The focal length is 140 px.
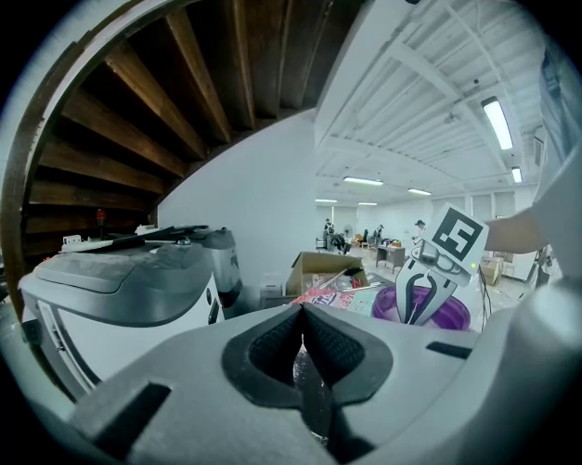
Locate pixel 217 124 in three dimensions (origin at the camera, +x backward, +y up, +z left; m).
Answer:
(-0.878, 0.840, 0.579)

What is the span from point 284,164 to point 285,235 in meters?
0.72

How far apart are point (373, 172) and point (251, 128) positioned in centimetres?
324.3

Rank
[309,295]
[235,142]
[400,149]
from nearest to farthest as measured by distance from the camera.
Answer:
[309,295], [235,142], [400,149]

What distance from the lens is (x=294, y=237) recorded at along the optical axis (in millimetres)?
1425

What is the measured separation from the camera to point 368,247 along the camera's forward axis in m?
4.80

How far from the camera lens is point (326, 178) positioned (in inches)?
147.25

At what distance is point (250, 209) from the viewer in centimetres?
131.6

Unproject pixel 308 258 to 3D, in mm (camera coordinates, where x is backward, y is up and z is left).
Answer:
(-990, -187, -126)

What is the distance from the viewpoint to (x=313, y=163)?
4.617ft

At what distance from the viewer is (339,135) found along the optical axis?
6.391 feet

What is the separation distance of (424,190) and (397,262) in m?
2.82

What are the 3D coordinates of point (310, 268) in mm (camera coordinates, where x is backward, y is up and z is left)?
(-1020, -270, -144)

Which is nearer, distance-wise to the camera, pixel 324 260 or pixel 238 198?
pixel 324 260

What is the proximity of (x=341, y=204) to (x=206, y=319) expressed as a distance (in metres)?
5.43

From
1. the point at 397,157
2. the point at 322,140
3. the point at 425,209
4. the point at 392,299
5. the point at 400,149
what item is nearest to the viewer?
the point at 392,299

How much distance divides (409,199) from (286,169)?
5.36 meters

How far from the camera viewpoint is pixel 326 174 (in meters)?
3.64

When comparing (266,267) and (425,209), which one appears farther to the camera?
(425,209)

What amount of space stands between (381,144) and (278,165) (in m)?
2.07

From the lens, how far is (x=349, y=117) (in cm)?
150.0

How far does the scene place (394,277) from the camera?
3077mm

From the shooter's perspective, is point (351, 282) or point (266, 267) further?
point (266, 267)
